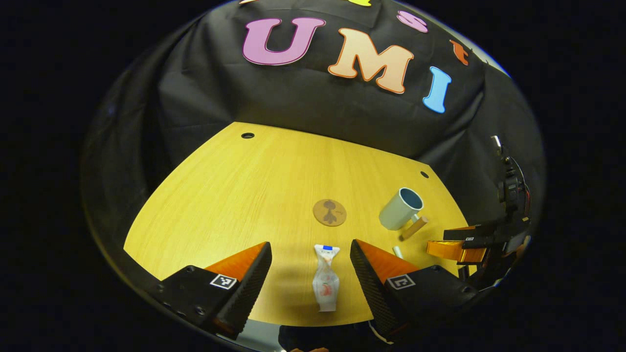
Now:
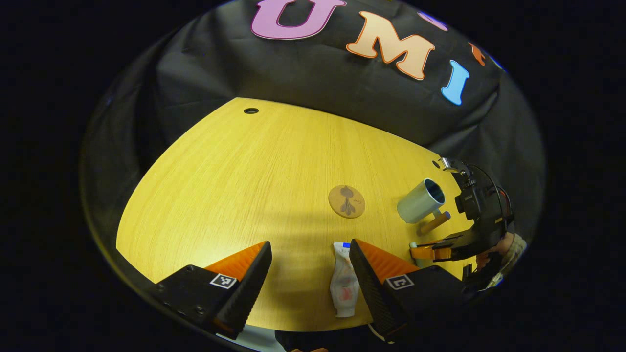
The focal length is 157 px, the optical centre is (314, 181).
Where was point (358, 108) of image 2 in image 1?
[344, 127]
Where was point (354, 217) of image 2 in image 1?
[336, 225]
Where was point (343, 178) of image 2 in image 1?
[327, 192]
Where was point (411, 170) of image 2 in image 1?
[394, 182]
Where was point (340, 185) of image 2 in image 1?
[323, 199]
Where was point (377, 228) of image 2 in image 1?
[358, 235]
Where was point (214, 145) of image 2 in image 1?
[216, 166]
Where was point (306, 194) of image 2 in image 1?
[294, 207]
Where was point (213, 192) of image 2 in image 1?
[216, 205]
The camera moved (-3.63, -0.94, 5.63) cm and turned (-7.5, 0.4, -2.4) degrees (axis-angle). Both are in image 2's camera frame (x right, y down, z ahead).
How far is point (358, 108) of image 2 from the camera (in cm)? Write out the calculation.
In image 1: (344, 127)
Lens distortion: too large to triangulate
Depth by eye ≈ 56.6 cm
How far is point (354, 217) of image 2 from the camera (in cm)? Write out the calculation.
In image 1: (336, 225)
Lens distortion: too large to triangulate
Depth by eye ≈ 29.6 cm
